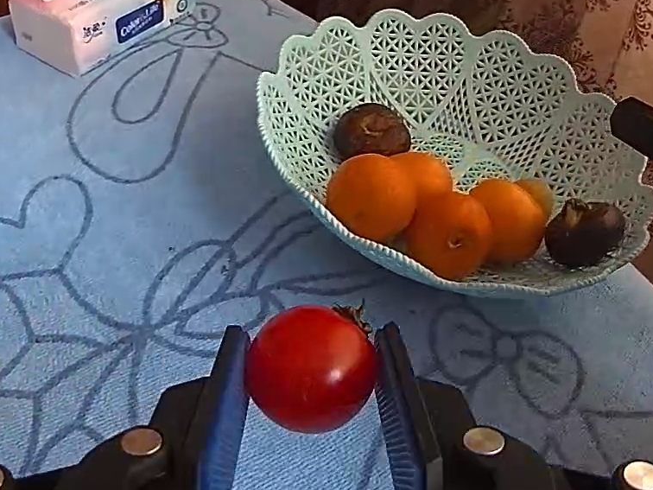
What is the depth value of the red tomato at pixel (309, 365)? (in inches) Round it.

roughly 4 inches

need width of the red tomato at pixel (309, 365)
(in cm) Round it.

roughly 3 centimetres

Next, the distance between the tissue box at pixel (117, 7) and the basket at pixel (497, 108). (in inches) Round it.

roughly 11 inches

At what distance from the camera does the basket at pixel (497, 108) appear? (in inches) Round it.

roughly 13 inches

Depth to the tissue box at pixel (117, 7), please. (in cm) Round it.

roughly 35 centimetres

